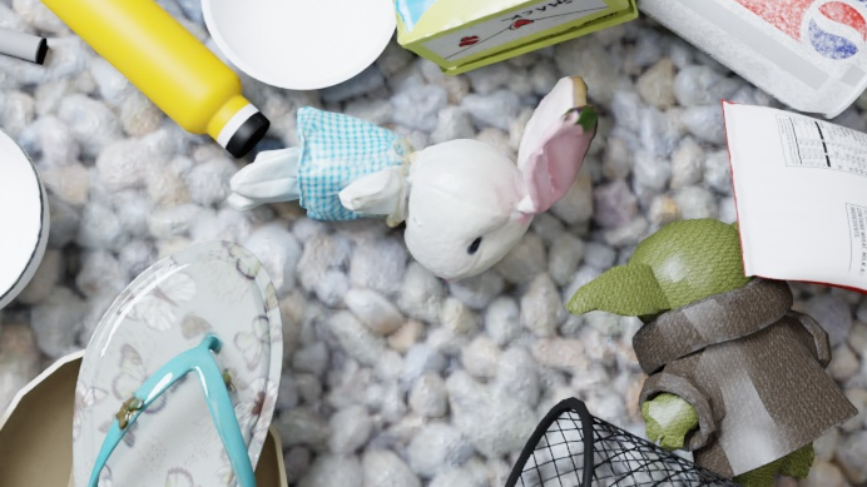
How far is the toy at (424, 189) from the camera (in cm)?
62.2
